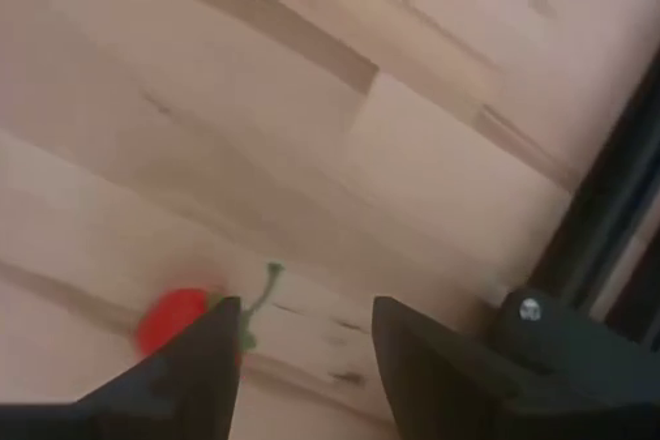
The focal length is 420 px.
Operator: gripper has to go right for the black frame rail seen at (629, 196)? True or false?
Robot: True.
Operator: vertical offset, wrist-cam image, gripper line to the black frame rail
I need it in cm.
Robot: The black frame rail is 0.3 centimetres up.
